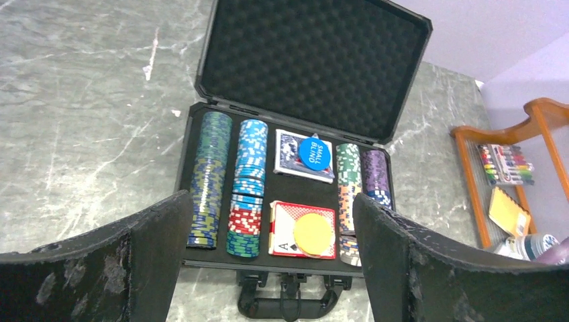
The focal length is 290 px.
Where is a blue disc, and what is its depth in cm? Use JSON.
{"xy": [313, 150], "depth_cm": 40.7}
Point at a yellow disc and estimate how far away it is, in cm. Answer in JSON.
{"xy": [313, 231], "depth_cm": 36.0}
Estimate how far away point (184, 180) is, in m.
0.345
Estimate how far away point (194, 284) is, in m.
0.355
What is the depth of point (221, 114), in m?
0.382
